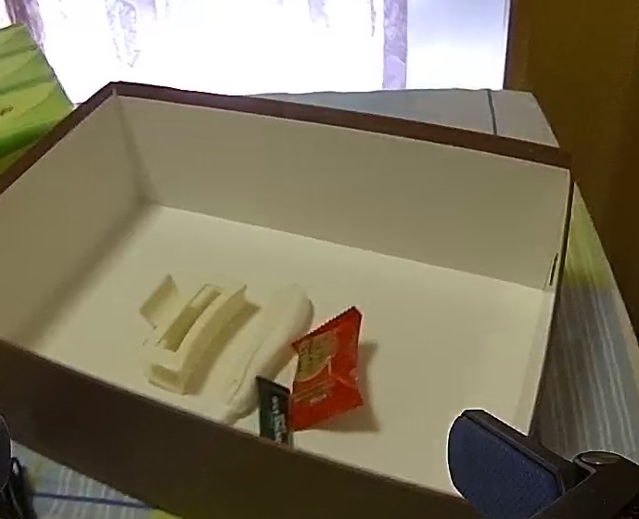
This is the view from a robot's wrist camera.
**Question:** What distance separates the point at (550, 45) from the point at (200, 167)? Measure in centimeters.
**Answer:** Around 38.6 cm.

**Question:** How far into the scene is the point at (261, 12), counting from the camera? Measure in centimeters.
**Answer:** Around 148.9 cm.

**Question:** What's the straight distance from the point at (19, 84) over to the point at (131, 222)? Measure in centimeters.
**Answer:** Around 15.9 cm.

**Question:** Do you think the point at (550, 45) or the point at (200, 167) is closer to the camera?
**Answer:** The point at (200, 167).

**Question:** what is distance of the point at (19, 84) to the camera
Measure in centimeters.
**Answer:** Around 53.9 cm.

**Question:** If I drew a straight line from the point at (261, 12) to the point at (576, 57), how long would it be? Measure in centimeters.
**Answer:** Around 98.3 cm.

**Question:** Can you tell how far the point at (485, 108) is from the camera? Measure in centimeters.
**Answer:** Around 66.0 cm.

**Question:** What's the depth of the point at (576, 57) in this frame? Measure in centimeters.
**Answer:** Around 66.1 cm.

